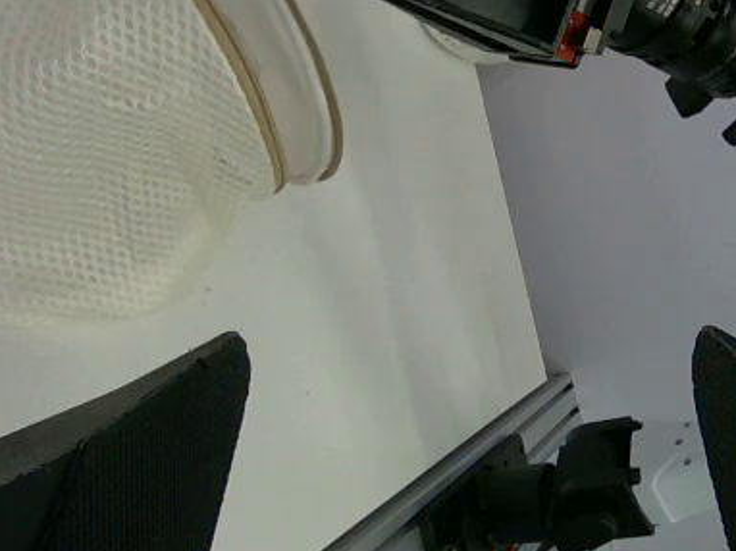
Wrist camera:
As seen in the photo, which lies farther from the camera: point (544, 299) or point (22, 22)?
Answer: It would be point (544, 299).
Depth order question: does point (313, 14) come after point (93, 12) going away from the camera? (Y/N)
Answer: Y
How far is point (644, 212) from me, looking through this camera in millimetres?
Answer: Looks like 833 mm.
